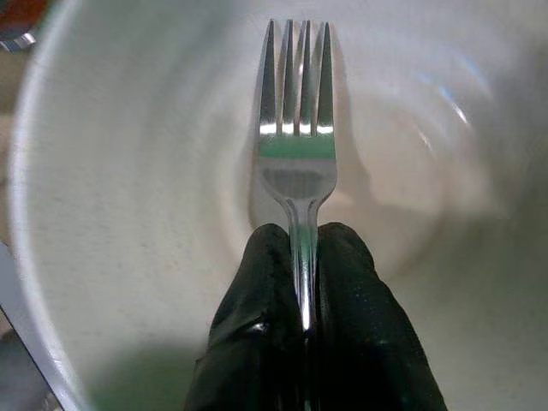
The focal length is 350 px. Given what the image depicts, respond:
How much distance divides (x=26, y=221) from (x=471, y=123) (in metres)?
0.143

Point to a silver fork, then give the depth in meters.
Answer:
(297, 145), 0.116 meters

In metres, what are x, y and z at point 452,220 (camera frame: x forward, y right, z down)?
(0.126, 0.065, 0.006)

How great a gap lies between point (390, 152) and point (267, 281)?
0.268 feet

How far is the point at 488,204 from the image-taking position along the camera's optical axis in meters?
0.122

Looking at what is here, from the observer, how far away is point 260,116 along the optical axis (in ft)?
0.404

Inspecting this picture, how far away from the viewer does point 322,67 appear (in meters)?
0.121

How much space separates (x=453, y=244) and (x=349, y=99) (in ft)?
0.214

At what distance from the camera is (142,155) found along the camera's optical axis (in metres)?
0.117

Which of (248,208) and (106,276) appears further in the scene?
(248,208)

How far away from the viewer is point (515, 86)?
0.115 meters

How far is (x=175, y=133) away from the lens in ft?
0.404

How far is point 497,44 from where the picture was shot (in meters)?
0.114

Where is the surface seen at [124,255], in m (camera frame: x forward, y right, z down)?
(0.108, -0.047, 0.017)

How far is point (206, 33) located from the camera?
11.5cm

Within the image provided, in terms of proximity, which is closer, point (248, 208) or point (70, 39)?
point (70, 39)

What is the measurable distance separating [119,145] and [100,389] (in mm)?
70
